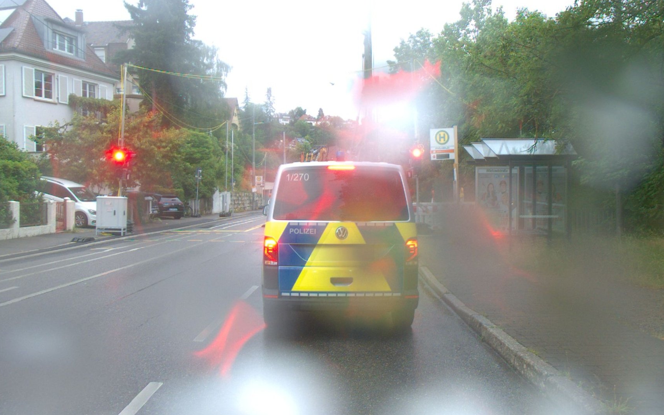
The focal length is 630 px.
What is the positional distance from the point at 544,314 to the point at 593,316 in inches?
22.1

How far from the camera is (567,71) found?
14310 millimetres

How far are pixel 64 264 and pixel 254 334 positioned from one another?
8.64 metres

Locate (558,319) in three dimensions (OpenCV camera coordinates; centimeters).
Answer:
(266, 126, 744)

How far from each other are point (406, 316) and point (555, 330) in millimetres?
1617

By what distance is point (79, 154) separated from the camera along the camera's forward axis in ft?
95.6

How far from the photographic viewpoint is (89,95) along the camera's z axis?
129 ft

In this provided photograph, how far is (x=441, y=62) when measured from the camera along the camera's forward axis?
34.2 metres

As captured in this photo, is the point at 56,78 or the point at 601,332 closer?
the point at 601,332

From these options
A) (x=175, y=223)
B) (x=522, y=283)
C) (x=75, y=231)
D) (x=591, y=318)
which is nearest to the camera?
(x=591, y=318)

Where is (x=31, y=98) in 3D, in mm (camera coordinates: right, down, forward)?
(-16473, -5677, 34281)

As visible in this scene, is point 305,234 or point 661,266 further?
point 661,266

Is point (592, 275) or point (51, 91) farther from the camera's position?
point (51, 91)

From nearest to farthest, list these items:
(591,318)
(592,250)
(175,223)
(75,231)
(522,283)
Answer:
1. (591,318)
2. (522,283)
3. (592,250)
4. (75,231)
5. (175,223)

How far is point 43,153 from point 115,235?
13.3 meters

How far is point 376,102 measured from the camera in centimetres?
5780

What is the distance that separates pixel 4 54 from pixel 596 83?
100 feet

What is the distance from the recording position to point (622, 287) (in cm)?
1021

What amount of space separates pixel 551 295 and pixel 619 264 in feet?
9.28

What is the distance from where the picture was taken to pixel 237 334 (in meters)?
6.90

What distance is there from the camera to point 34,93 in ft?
113

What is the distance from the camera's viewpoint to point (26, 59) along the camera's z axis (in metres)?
33.7

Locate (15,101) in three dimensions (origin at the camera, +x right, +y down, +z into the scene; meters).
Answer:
(-16.90, -5.38, 33.36)
